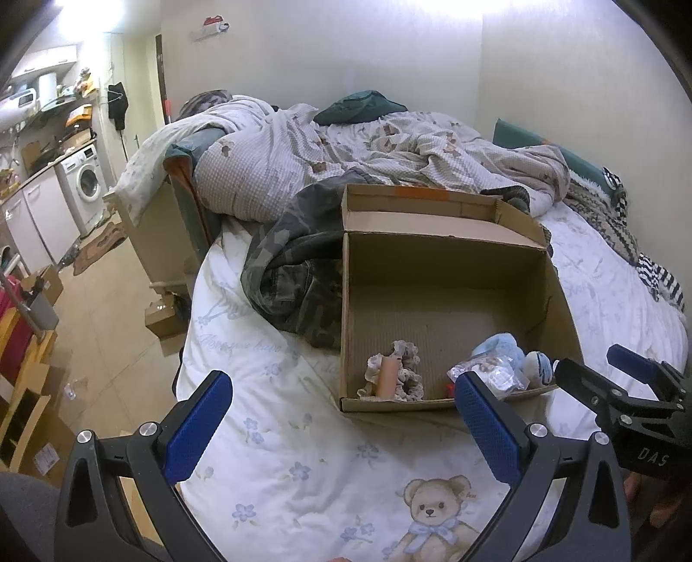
Question: Check if the point at (466, 394) is closer to camera than the point at (446, 452). Answer yes or no.
Answer: yes

Question: Note to self: check how much farther the point at (258, 376) is from the camera than the point at (209, 396).
Answer: 21.4 cm

Question: What's the 3D distance the point at (356, 298) to the point at (209, 396)?
Answer: 28.7 cm

Question: what's the real distance the point at (471, 140) to the point at (466, 394)
Answer: 147.0 cm

Question: What is the distance between the camera and the point at (356, 298)?
Answer: 36.4 cm

